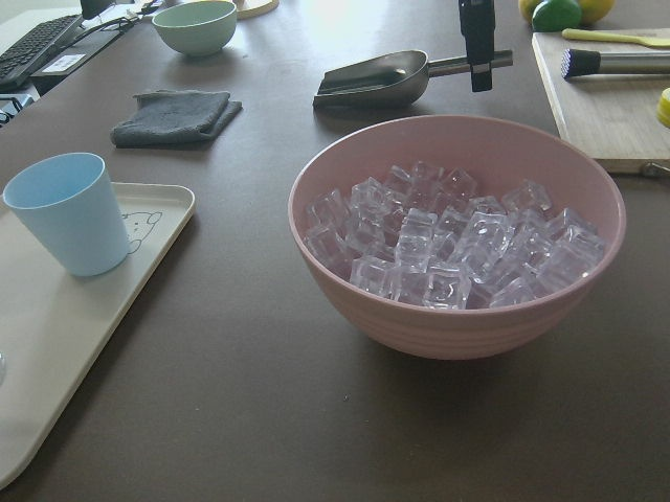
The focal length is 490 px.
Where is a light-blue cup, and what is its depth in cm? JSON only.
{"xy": [68, 211], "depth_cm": 36.4}
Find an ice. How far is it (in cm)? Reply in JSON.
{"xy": [451, 246], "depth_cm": 30.9}
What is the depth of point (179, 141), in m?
0.574
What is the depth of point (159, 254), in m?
0.416
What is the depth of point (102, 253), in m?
0.407
